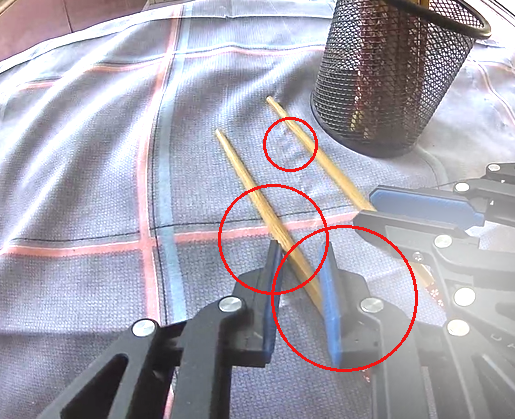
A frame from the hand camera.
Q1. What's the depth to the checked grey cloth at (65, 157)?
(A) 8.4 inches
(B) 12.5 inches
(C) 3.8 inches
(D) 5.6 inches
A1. (D)

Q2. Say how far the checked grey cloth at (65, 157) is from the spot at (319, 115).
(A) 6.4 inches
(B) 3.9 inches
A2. (A)

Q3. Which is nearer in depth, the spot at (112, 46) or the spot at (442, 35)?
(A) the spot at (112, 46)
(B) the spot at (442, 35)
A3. (B)

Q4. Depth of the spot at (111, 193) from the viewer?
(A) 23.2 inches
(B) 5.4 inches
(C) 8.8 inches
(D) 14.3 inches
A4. (B)

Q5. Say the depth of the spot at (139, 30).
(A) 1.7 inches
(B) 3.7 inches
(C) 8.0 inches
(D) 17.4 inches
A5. (C)

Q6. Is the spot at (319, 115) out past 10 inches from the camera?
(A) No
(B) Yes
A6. (A)

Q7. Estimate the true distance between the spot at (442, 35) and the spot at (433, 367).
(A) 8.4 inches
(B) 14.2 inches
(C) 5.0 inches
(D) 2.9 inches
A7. (C)

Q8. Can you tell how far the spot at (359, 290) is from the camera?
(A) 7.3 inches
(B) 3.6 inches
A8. (B)

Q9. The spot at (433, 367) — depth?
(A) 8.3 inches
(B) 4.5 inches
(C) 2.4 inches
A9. (C)

